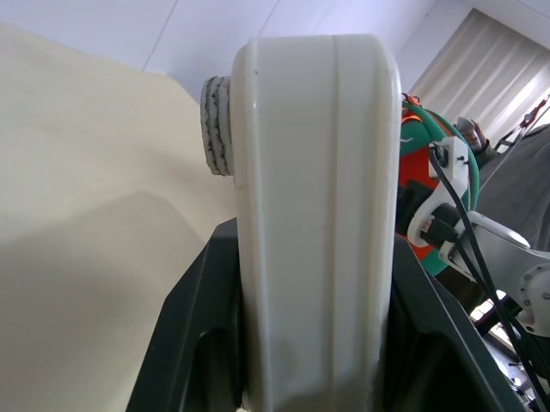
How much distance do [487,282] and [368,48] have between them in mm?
307

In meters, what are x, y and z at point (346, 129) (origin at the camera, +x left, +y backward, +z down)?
(-0.012, -0.059, -0.014)

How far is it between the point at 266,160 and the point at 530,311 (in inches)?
13.08

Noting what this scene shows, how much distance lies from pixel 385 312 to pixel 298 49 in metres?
0.050

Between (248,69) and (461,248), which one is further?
(461,248)

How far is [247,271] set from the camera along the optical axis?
61 mm

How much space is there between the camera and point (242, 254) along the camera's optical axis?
0.062 metres

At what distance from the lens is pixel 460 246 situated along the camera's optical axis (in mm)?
306

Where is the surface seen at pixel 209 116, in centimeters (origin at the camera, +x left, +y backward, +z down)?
(1.3, -6.7, -1.8)

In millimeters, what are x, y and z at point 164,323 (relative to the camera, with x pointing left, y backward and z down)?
(19, -57, 20)

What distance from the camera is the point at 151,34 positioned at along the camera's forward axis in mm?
653

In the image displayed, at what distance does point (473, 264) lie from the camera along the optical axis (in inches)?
12.01

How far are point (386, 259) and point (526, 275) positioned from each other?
0.308m

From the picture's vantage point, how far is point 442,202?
0.318 metres

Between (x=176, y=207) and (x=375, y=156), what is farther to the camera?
(x=176, y=207)

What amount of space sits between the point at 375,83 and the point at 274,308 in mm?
43

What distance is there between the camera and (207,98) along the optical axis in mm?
68

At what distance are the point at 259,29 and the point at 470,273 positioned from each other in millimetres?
762

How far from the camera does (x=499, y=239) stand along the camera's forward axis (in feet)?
0.997

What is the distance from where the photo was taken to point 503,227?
12.32 inches

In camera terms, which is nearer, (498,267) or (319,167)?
(319,167)
